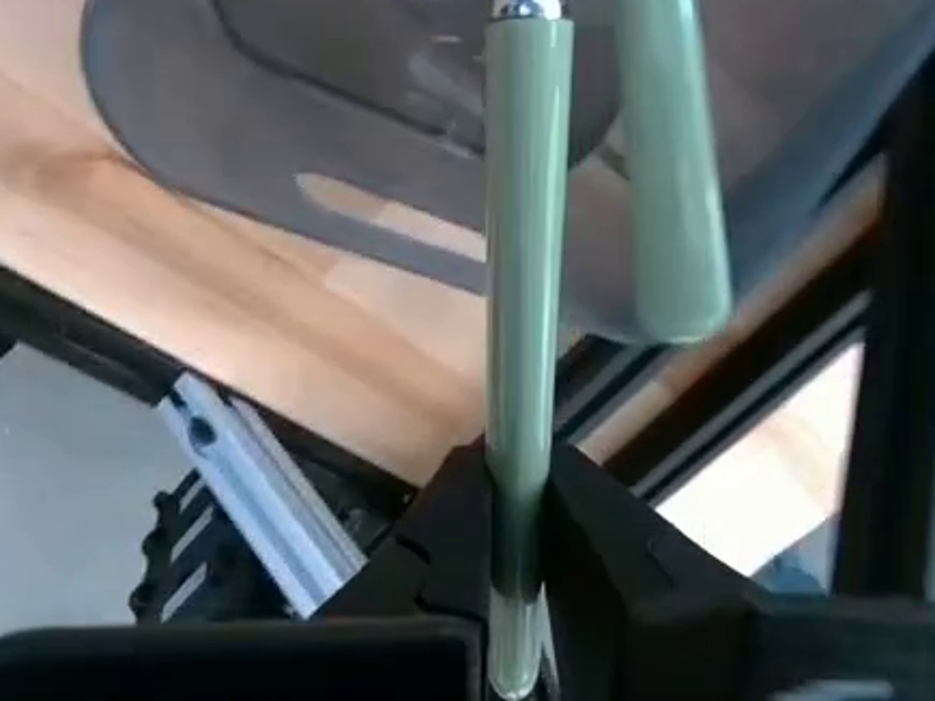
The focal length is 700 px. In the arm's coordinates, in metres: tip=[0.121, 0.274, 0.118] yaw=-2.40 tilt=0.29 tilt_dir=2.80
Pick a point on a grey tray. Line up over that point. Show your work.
Grey tray: at (280, 78)
Where the gripper would land: (421, 183)
Error right in the image ≈ -0.037 m
Error up in the image ≈ 0.032 m
Image right, in the arm's axes = (cos(yaw), sin(yaw)) = (cos(-2.40), sin(-2.40)) = (-0.737, -0.675)
Image up, in the arm's axes = (-sin(yaw), cos(yaw)) = (0.675, -0.737)
Move = error right × image right + error up × image up = -0.037 × (-0.737, -0.675) + 0.032 × (0.675, -0.737) = (0.049, 0.001) m
Target = tip + move = (0.121, 0.274) + (0.049, 0.001) = (0.170, 0.275) m
Length of the move = √(0.049² + 0.001²) = 0.049 m
Lined up already (within 0.02 m)? 0.049 ≥ 0.02, so no
